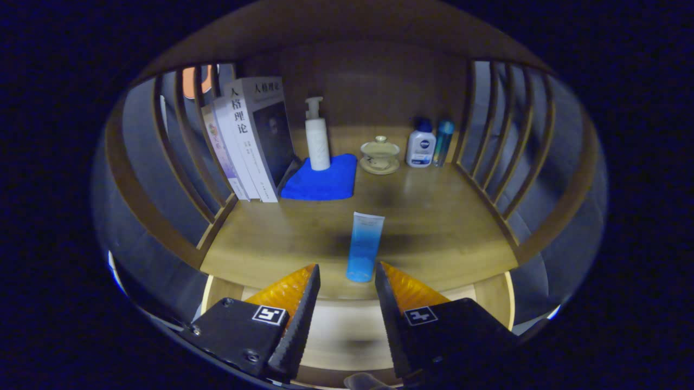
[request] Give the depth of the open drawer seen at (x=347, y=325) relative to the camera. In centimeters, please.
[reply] 16.8 cm
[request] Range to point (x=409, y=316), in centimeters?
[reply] 6.1 cm
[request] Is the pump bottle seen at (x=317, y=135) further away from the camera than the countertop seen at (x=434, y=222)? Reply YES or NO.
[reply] YES
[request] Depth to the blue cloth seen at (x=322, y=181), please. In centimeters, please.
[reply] 32.5 cm
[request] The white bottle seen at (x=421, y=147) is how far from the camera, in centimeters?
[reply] 35.2 cm
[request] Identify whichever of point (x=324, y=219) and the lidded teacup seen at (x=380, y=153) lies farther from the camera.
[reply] The lidded teacup seen at (x=380, y=153)
